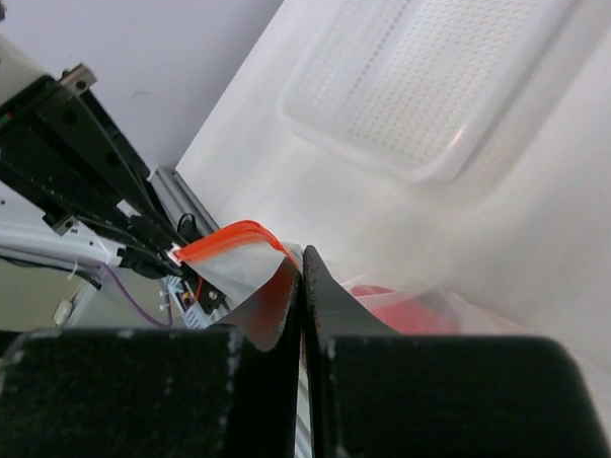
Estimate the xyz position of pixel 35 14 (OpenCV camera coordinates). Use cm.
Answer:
(-44.0, -35.0, 63.9)

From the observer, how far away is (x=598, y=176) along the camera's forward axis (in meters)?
0.368

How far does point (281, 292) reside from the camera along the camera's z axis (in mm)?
102

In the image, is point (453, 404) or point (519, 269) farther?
point (519, 269)

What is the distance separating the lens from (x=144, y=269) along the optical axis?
602mm

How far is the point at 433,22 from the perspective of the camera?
53.2 cm

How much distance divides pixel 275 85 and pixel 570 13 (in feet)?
1.487

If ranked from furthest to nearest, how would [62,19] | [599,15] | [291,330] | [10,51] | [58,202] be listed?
[62,19], [599,15], [58,202], [10,51], [291,330]

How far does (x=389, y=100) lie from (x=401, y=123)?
0.044m

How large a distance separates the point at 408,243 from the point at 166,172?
609 mm

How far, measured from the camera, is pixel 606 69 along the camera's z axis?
0.390 metres

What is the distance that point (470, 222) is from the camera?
428mm

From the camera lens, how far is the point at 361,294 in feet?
1.576

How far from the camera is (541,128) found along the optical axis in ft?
1.350

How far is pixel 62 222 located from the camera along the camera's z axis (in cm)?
28.0

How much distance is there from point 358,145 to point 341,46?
133 mm

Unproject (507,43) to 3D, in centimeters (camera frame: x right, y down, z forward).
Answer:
(23.6, -21.7, 46.0)

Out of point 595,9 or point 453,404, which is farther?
point 595,9

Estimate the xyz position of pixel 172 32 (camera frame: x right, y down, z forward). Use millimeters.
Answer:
(-259, -383, 767)

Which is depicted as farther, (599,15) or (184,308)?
(184,308)

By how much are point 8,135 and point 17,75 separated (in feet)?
0.111

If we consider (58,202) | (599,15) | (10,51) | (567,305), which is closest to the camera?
(10,51)

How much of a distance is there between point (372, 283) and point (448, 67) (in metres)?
0.287
